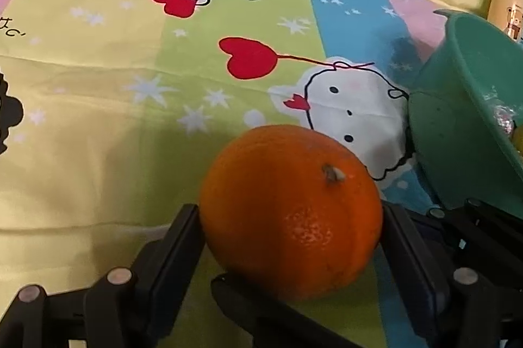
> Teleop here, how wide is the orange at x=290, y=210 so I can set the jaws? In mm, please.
58 millimeters
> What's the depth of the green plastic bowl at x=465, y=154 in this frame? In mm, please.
176 millimeters
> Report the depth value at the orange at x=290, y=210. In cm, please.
9 centimeters
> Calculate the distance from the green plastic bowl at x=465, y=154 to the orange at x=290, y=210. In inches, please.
5 inches
